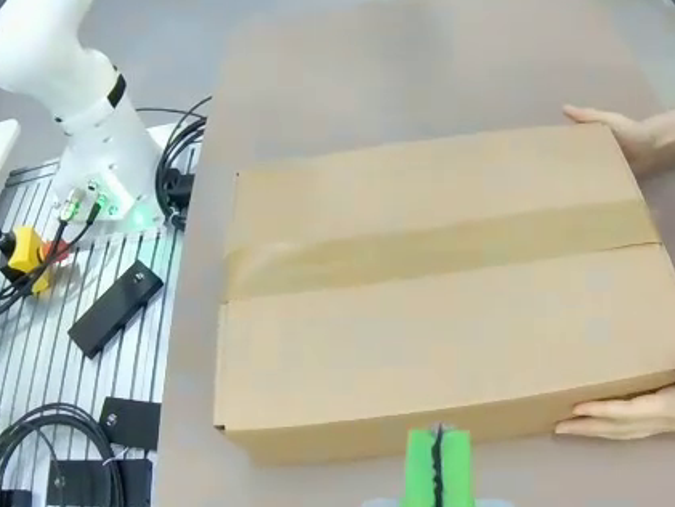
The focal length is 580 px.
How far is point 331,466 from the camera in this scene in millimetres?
455

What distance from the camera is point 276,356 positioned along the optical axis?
406mm

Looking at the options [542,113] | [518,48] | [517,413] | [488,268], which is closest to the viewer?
[517,413]

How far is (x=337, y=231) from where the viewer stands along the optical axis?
18.24 inches

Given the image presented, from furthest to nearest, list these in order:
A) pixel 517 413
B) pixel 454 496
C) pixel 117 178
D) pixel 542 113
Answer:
1. pixel 117 178
2. pixel 542 113
3. pixel 517 413
4. pixel 454 496

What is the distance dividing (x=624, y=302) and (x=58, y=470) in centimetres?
64.7

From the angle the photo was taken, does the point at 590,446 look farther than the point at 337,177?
No

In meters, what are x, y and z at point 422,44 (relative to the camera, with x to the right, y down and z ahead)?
(0.114, -0.300, 0.775)

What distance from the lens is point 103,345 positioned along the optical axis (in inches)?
29.24

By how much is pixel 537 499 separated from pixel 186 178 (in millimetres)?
669

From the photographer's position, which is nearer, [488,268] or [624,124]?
[488,268]

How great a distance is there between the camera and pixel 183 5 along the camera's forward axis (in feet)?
9.29

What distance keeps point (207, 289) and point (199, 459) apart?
0.588ft

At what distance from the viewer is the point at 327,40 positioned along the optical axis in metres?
0.81

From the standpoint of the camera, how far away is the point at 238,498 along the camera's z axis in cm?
45.1

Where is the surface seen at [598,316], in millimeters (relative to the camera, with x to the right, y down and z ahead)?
(188, 44, 381)

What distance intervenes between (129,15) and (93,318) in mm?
2719

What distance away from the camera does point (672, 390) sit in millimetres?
358

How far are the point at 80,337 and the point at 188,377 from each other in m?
0.30

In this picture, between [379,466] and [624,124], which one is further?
[624,124]

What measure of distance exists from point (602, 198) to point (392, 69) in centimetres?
39.7

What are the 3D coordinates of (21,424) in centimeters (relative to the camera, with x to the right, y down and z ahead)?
(-42.6, 21.3, 65.8)

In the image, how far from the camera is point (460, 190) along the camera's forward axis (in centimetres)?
46.9
